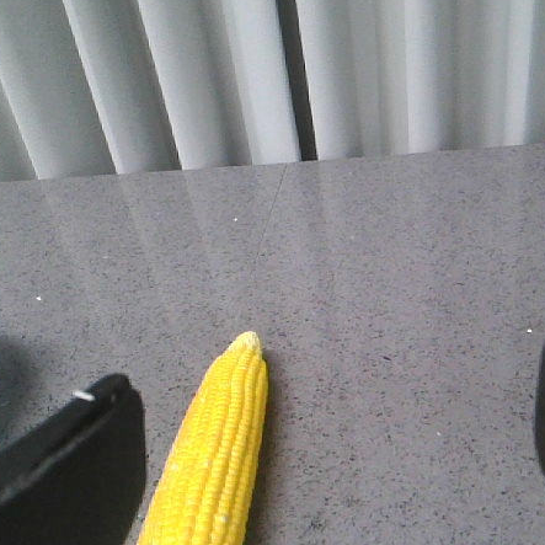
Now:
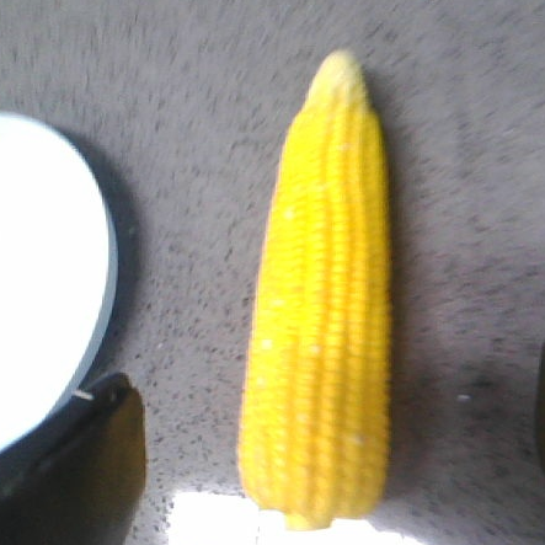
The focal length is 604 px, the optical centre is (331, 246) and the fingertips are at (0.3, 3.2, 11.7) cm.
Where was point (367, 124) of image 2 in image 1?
[260, 363]
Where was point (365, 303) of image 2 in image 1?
[243, 448]
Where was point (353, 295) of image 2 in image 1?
[236, 442]
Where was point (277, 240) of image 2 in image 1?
[193, 412]
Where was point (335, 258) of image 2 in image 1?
[228, 420]
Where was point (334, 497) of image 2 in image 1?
out of view
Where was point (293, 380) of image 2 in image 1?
[188, 482]
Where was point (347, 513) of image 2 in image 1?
out of view
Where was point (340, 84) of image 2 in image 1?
[248, 342]
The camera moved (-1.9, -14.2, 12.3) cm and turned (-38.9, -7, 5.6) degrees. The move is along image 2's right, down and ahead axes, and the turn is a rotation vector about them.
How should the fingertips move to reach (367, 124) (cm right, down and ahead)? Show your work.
Same point in image 1: (260, 363)
Lens distortion: small
Corrected for the turn = (260, 363) rotated by (38.9, 7, -5.6) degrees = (324, -70)
Parallax in y = -70 - 124 = -194 px
Pixels from centre = -70 - 246 = -316 px
Depth = (focal length · move down - pixels from centre · move ahead) / parallax = (604 · (-14.2) - (-316) · 12.3) / (-194) = (-8576.8 - (-3886.8)) / (-194) = -4690 / (-194) = 24.2 cm
Right of the camera = (x - centre x) · depth / focal length = (367 - 331) · 24.2 / 604 = 1.4 cm
Down from the camera = (y - centre y) · depth / focal length = (124 - 246) · 24.2 / 604 = -4.9 cm
From the fingertips = (right, down, depth) - fingertips = (1.4, -4.9, 24.2) - (0.3, 3.2, 11.7) = (1.1, -8.1, 12.5) cm
If I closed now, would that point be between the fingertips? no
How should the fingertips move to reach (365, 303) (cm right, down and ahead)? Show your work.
Same point in image 1: (243, 448)
Lens distortion: small
Corrected for the turn = (243, 448) rotated by (38.9, 7, -5.6) degrees = (319, 26)
Parallax in y = 26 - 303 = -277 px
Pixels from centre = 26 - 246 = -220 px
Depth = (focal length · move down - pixels from centre · move ahead) / parallax = (604 · (-14.2) - (-220) · 12.3) / (-277) = (-8576.8 - (-2706)) / (-277) = -5870.8 / (-277) = 21.2 cm
Right of the camera = (x - centre x) · depth / focal length = (365 - 331) · 21.2 / 604 = 1.2 cm
Down from the camera = (y - centre y) · depth / focal length = (303 - 246) · 21.2 / 604 = 2.0 cm
From the fingertips = (right, down, depth) - fingertips = (1.2, 2.0, 21.2) - (0.3, 3.2, 11.7) = (0.9, -1.2, 9.5) cm
If I closed now, would that point be between the fingertips? no
